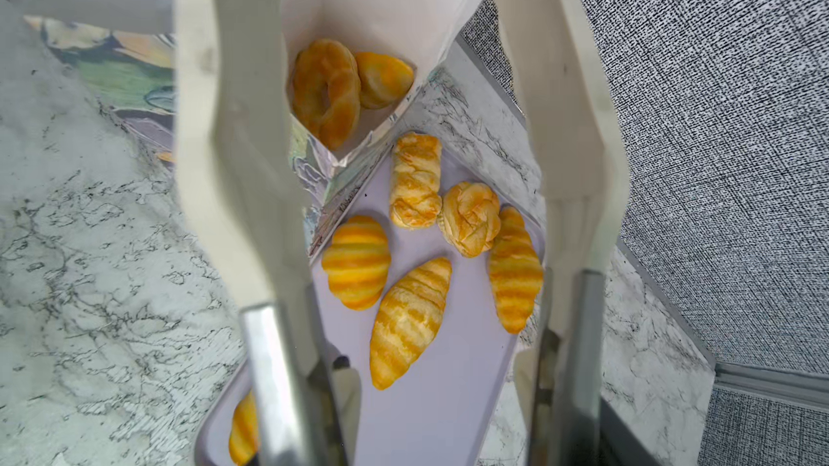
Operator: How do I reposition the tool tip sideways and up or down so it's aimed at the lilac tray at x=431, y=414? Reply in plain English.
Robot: 0.024 m left and 0.289 m down, roughly.
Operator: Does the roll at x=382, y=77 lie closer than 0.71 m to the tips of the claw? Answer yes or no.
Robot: yes
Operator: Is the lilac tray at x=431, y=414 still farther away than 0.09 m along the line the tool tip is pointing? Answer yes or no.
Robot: yes
